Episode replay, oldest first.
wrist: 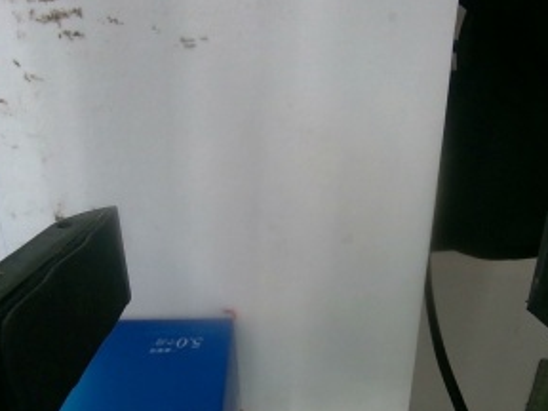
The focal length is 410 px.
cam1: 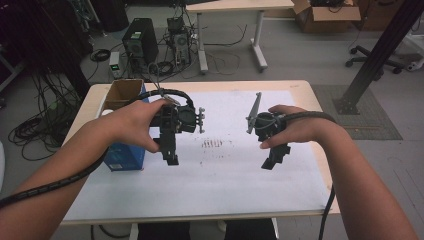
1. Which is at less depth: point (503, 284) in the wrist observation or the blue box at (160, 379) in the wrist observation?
blue box at (160, 379) in the wrist observation
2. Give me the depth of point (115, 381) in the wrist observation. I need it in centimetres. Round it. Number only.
25
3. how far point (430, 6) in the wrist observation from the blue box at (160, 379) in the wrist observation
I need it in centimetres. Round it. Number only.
28
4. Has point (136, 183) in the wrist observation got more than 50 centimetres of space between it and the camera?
no
